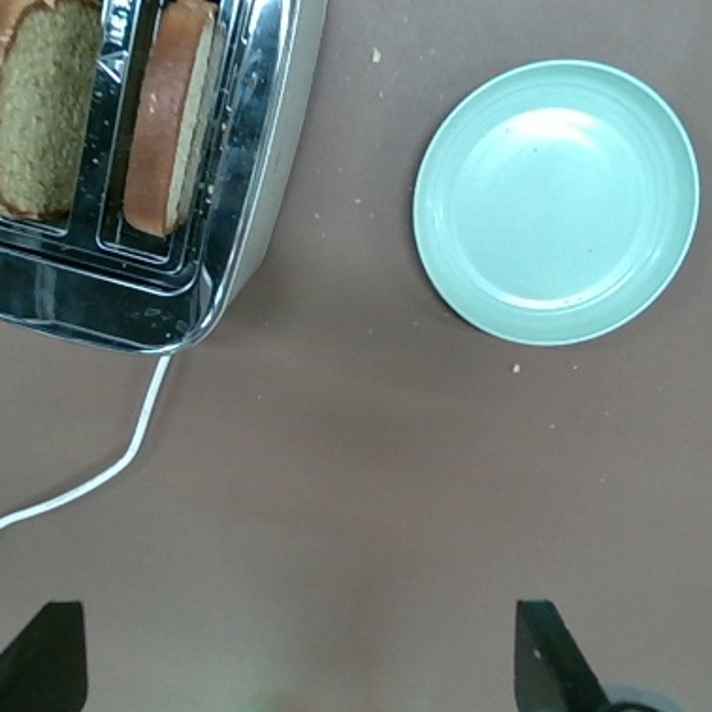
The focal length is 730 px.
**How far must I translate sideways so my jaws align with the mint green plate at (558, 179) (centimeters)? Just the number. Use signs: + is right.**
15.9

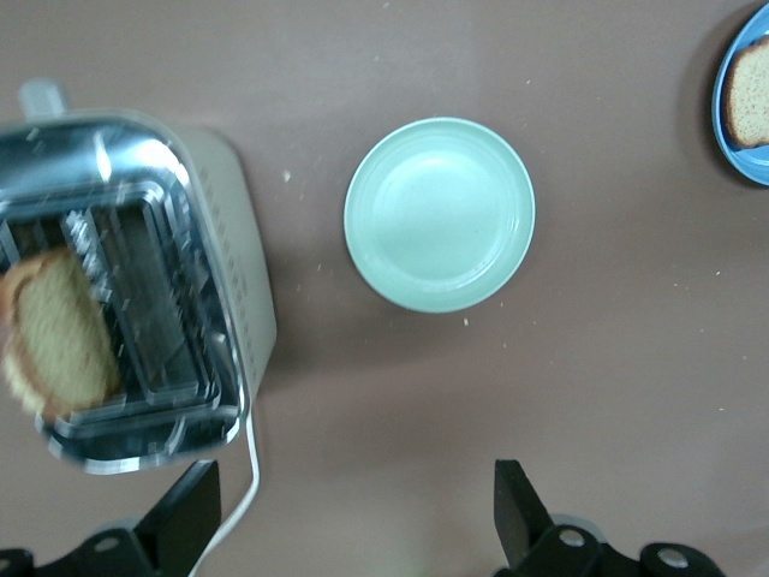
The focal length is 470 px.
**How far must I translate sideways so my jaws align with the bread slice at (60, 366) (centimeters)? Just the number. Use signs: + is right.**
-20.1

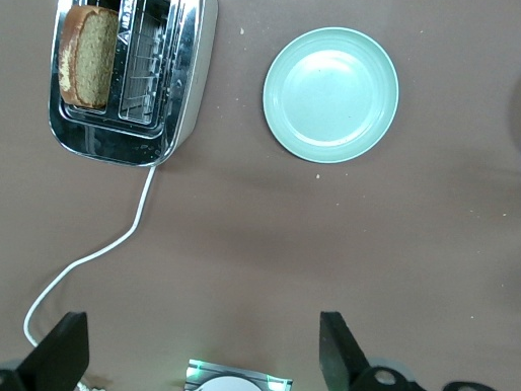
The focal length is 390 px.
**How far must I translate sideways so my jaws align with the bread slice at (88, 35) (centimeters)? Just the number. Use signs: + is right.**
-13.3

